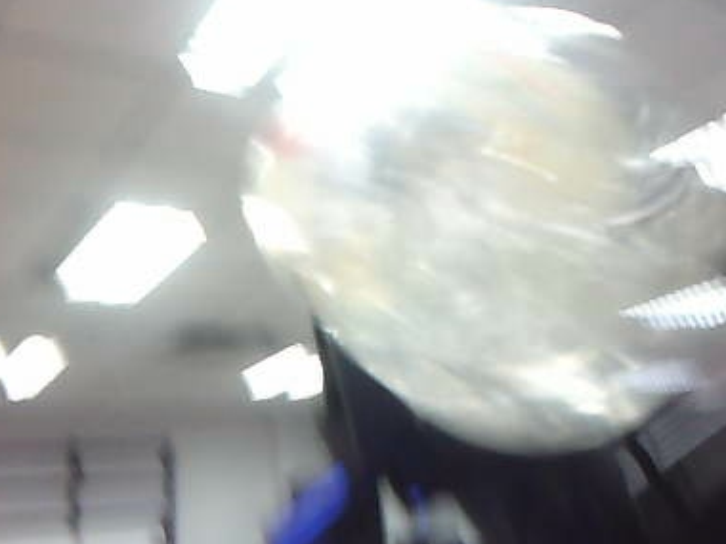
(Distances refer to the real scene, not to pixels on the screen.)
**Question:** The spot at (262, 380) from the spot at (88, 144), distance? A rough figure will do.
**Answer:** About 333 centimeters.

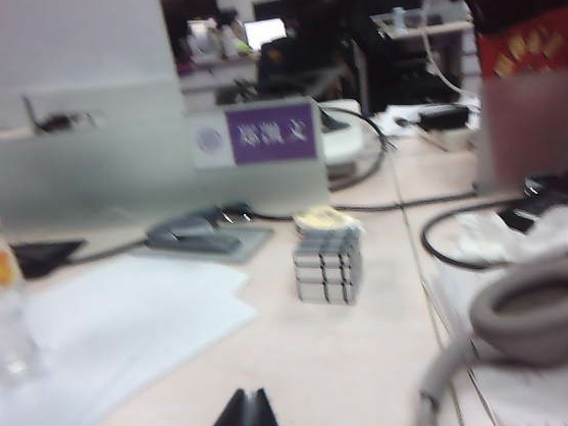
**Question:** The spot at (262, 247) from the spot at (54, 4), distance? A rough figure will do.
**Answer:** About 55 centimeters.

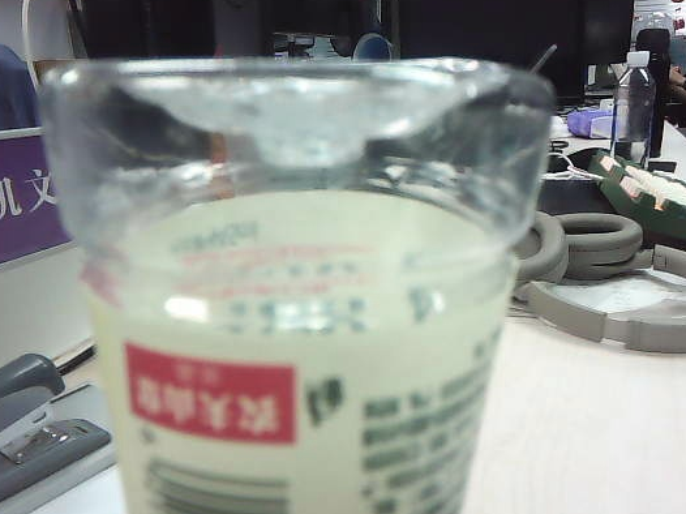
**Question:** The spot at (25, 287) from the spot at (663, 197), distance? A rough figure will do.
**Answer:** About 60 centimeters.

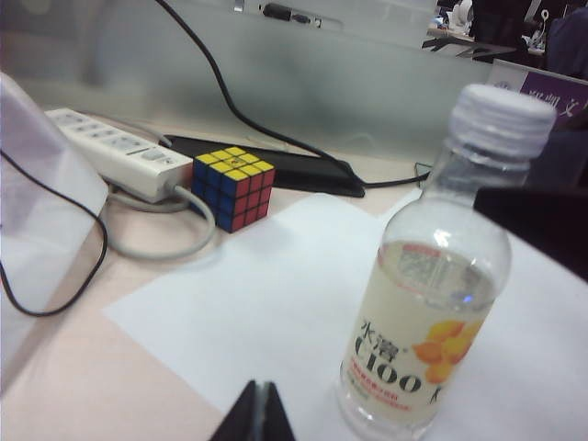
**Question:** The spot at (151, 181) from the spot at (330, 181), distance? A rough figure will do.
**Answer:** About 23 centimeters.

